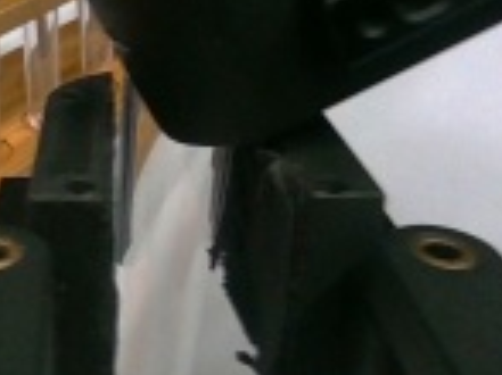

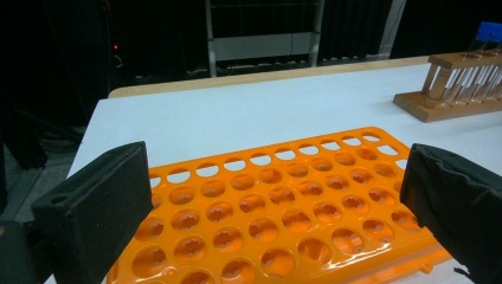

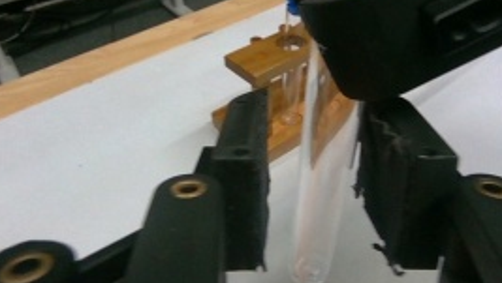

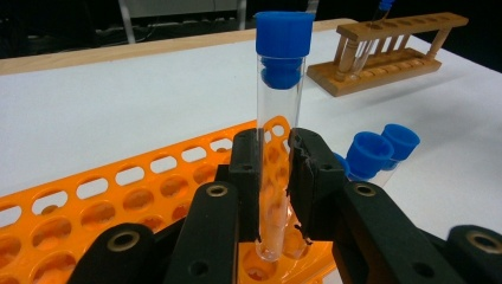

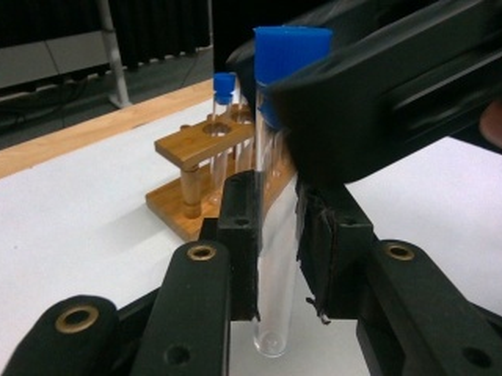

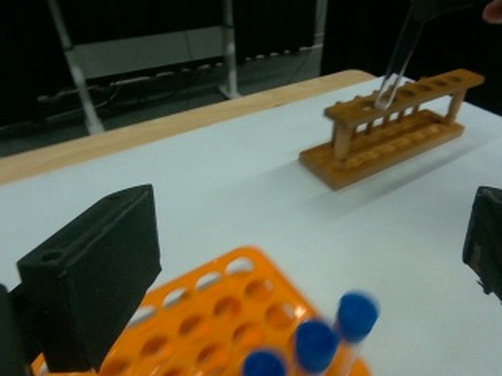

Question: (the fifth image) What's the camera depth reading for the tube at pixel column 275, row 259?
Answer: 84 millimeters.

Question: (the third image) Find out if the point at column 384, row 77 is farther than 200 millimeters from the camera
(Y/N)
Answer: N.

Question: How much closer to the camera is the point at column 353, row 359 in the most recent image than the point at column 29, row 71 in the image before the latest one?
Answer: 1313 millimeters.

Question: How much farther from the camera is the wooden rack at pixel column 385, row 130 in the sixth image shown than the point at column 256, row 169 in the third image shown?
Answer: 364 millimeters.

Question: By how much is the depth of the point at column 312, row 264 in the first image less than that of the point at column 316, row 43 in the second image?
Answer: 1765 millimeters.

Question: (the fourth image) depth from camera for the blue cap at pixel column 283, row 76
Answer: 65 millimeters.

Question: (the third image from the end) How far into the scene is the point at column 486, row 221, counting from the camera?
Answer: 226 millimeters.

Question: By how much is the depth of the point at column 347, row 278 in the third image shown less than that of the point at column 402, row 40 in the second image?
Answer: 1186 millimeters.

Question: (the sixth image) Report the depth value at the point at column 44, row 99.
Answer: 2011 millimeters.

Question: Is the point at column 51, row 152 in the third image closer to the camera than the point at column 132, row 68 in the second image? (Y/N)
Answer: Y.

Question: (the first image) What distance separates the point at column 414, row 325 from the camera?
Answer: 66 millimeters.

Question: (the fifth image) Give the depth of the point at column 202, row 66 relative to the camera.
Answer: 2396 millimeters.

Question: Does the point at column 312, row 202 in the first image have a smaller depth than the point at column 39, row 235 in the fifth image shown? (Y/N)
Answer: Y.

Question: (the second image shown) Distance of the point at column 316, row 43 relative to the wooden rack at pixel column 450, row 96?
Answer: 1621 millimeters.

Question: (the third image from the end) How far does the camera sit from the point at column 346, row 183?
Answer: 74 millimeters.

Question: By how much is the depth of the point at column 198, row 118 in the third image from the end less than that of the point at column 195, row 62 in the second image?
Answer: 1852 millimeters.

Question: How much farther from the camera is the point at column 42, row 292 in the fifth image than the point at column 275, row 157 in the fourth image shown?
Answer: 166 millimeters.

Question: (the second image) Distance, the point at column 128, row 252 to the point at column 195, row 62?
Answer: 2166 millimeters.

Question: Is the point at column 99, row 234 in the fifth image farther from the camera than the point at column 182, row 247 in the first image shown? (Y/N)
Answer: Y.

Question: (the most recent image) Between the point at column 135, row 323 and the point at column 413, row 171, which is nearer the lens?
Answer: The point at column 135, row 323.

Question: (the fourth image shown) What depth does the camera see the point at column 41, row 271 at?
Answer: 125 millimeters.

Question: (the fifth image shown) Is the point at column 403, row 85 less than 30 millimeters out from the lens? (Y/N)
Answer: N.

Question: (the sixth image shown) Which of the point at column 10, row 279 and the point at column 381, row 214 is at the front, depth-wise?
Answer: The point at column 10, row 279.

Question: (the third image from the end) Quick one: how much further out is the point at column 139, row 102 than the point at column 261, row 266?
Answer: 174 millimeters.

